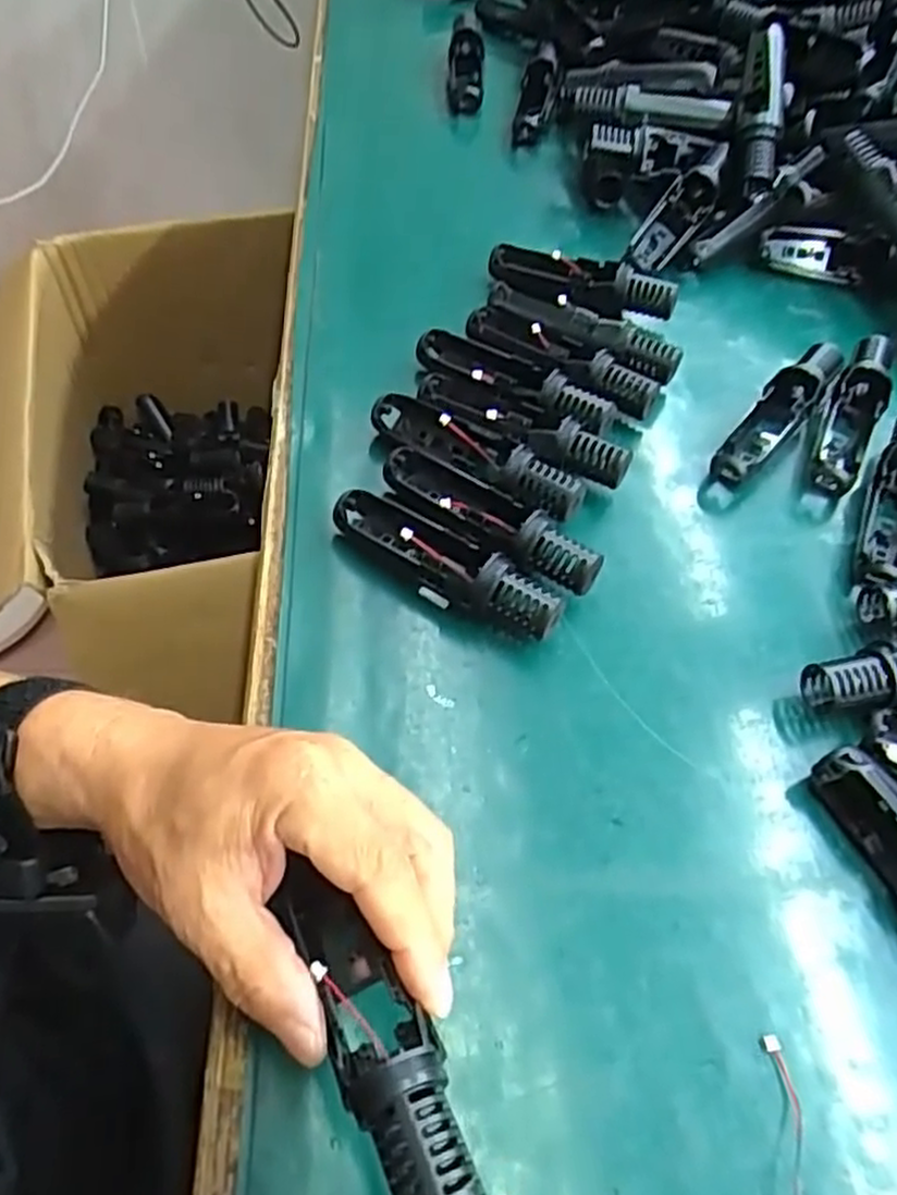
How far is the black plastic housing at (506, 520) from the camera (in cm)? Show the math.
Endpoints: (385, 462), (598, 576)
Actual size ≈ 12.2 cm
Apparent size = √((598 - 385)² + (576 - 462)²) = 242 px
Focal length ≈ 800 px
Depth = focal length × actual size / apparent size = 800 × 12.2 / 242 = 40.3 cm
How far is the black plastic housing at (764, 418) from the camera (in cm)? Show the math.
Endpoints: (829, 343), (706, 509)
Actual size ≈ 11.9 cm
Apparent size = √((829 - 706)² + (509 - 343)²) = 207 px
Depth = focal length × actual size / apparent size = 800 × 11.9 / 207 = 46.0 cm
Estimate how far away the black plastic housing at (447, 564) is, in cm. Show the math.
Endpoints: (333, 509), (554, 624)
Actual size ≈ 12.1 cm
Apparent size = √((554 - 333)² + (624 - 509)²) = 249 px
Depth = focal length × actual size / apparent size = 800 × 12.1 / 249 = 38.9 cm
